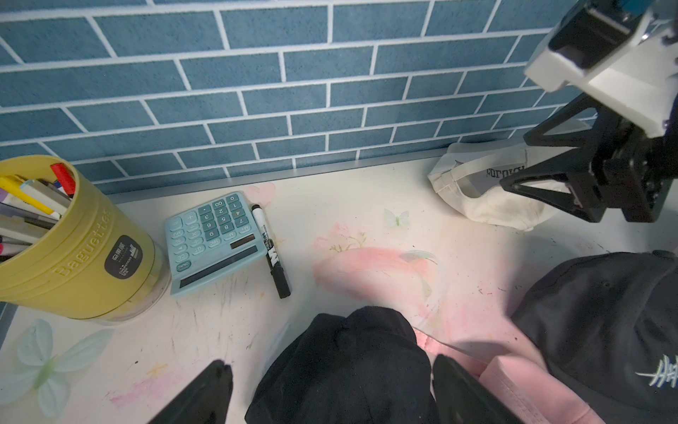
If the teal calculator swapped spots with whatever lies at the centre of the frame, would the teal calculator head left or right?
right

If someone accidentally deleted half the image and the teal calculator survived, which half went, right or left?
right

